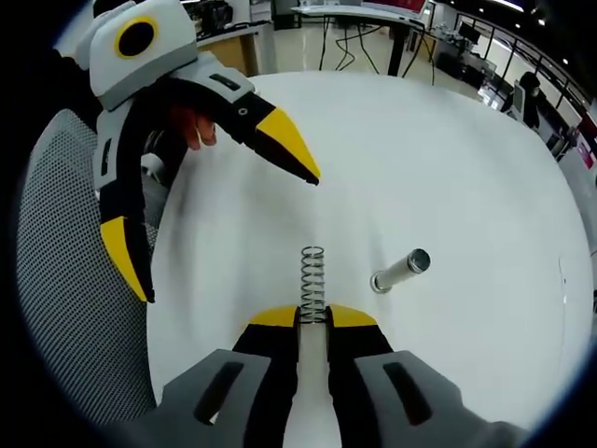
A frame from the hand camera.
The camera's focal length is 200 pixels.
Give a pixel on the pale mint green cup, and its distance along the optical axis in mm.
There isn't a pale mint green cup in this view.
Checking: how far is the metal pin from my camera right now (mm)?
~90 millimeters
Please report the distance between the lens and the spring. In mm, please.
~132 millimeters
